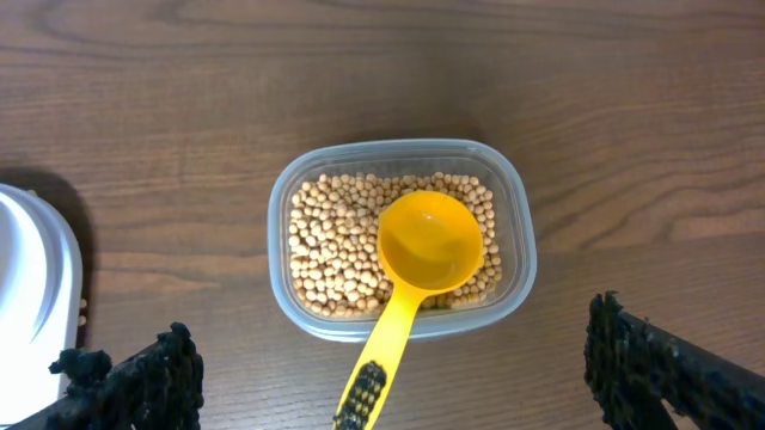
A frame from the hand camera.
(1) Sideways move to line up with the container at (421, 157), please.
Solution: 27 millimetres to the right.
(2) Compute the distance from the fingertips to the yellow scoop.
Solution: Approx. 159 millimetres.
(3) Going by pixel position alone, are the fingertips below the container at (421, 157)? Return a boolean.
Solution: True.
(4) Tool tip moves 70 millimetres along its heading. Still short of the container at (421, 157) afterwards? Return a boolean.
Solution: True
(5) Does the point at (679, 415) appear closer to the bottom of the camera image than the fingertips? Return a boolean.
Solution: True.
